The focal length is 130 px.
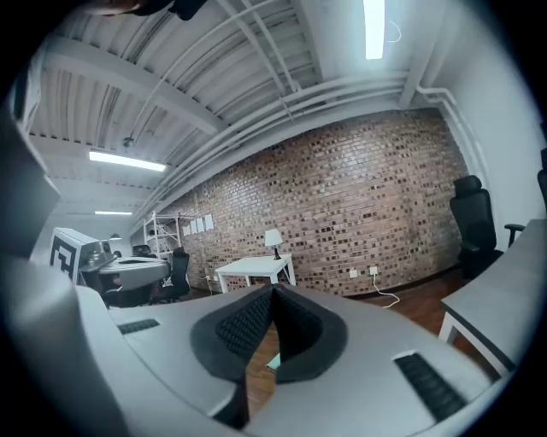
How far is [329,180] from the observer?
1424 millimetres

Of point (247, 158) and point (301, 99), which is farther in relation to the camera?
point (247, 158)

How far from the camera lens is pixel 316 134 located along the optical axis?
1466 mm

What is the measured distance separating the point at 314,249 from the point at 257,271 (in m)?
0.746

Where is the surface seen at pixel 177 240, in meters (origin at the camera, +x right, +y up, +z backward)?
(-2.326, -0.557, -2.726)

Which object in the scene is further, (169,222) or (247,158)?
(169,222)

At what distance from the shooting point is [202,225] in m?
2.364

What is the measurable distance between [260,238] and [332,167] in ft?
4.372

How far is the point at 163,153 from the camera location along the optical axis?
75.24 inches

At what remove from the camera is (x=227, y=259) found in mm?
2082

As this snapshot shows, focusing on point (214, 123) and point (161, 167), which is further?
point (161, 167)

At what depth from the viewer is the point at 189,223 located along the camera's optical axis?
2.579 m

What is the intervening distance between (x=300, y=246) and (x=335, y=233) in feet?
1.496

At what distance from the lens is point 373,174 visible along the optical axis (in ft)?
3.944

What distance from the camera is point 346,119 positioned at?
4.228 feet

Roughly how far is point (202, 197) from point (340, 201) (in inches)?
93.74

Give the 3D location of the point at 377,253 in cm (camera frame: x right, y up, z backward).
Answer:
(119.3, -41.0, -118.2)

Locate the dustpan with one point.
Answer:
(272, 363)
